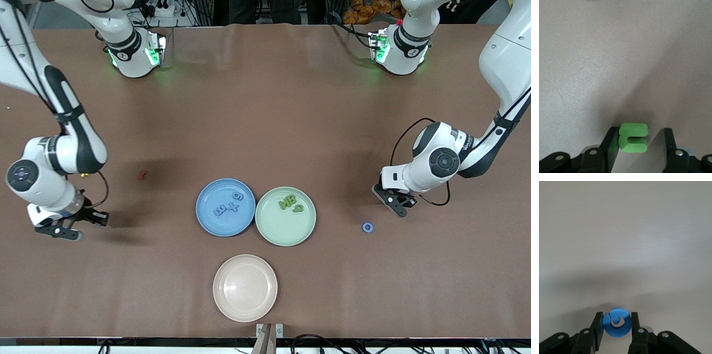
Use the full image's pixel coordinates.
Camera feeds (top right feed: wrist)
breadth of the green letter at (634, 138): 23 mm
